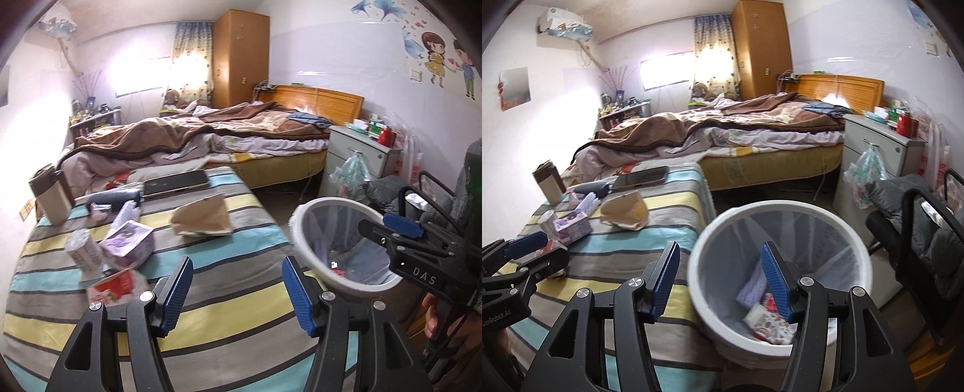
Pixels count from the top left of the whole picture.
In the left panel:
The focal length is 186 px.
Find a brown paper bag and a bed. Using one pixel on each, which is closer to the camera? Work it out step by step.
Brown paper bag: pixel (205, 219), depth ≈ 27.7 cm
Bed: pixel (211, 135), depth ≈ 83.3 cm
Depths: 27.7 < 83.3
Answer: brown paper bag
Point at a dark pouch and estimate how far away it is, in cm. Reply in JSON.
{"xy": [116, 197], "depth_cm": 32.6}
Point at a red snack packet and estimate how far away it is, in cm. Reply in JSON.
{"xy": [113, 286], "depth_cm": 15.1}
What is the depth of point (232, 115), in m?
1.607
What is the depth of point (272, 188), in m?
1.305
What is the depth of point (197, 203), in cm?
27.1
